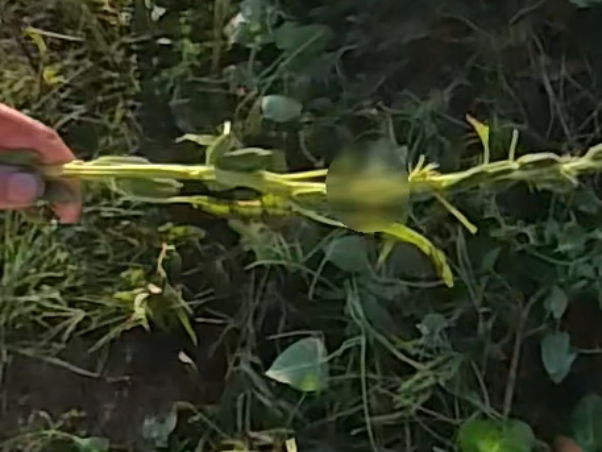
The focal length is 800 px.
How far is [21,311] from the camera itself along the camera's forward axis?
1284mm

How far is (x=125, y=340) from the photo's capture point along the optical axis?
51.33 inches

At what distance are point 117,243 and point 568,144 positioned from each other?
740 mm

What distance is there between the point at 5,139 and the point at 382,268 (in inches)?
30.43

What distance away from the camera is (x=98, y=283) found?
1.322 m

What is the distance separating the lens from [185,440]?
1205 millimetres

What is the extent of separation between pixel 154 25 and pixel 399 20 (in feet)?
1.560

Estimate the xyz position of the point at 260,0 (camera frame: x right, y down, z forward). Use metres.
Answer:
(-0.074, -0.405, 1.439)

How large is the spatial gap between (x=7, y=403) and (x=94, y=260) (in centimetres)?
26.6

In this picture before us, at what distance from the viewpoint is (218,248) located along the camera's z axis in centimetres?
133.1

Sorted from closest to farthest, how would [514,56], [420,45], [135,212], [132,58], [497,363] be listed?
[497,363] → [514,56] → [420,45] → [135,212] → [132,58]

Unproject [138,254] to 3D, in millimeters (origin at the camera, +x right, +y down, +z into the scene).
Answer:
(-267, 48, 1312)

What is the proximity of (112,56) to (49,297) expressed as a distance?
48.8 cm

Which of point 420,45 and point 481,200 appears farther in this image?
point 420,45

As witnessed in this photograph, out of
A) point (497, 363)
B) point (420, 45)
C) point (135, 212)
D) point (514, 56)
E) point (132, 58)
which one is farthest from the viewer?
point (132, 58)

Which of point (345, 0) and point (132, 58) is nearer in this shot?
point (345, 0)

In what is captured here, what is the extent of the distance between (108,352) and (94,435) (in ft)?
0.440

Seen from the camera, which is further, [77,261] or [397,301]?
[77,261]

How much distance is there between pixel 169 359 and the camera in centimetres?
130.9

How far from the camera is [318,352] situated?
1003 millimetres

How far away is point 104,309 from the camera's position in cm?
122.1

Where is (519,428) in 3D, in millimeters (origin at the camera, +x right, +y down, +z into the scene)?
(247, 229, 909)

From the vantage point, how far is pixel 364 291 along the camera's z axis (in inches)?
44.33
